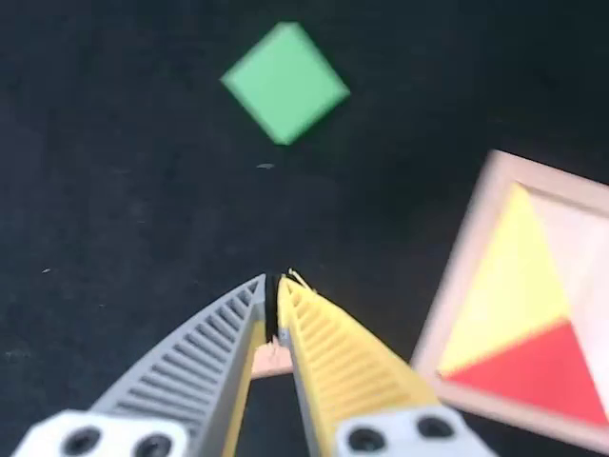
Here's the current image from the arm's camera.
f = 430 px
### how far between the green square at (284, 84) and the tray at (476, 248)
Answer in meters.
0.111

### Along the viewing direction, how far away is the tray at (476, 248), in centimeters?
19.5

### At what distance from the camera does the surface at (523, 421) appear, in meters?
0.219

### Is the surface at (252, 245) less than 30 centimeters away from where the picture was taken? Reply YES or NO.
YES

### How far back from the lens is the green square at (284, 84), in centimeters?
17.4

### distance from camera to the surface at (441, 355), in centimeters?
20.8

